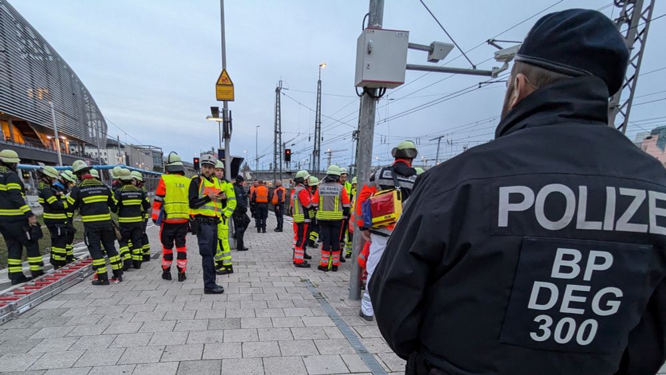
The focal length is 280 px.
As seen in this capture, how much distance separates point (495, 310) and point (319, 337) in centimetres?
285

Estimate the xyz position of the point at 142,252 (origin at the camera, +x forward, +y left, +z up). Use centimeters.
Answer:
(610, 415, -141)

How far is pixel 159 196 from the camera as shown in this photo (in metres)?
5.11

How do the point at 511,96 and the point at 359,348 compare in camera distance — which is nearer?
the point at 511,96

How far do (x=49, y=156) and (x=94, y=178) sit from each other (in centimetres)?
4408

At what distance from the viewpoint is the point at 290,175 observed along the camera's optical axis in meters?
47.7

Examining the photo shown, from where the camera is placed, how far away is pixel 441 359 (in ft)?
3.50

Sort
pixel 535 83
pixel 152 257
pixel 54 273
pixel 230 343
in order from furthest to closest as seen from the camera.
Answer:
pixel 152 257 → pixel 54 273 → pixel 230 343 → pixel 535 83

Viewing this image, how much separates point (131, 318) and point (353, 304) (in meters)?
3.01

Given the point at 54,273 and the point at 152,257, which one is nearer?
the point at 54,273

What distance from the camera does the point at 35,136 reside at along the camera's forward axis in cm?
3709

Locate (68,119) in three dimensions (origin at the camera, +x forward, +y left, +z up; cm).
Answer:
(4084, 3859, 990)

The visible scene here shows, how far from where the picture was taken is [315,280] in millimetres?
5520

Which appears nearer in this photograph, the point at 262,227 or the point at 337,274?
the point at 337,274

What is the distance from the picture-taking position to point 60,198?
552cm

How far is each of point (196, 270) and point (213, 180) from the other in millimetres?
2189

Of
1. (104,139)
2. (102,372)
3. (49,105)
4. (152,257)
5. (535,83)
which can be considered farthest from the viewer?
(104,139)

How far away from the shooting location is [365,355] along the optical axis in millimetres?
3012

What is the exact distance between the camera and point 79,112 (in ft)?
147

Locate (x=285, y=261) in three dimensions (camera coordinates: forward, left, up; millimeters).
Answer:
(6770, 1150, -1786)

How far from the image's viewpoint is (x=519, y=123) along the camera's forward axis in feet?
3.42

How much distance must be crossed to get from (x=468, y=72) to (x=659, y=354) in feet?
15.9

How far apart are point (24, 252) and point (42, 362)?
6507mm
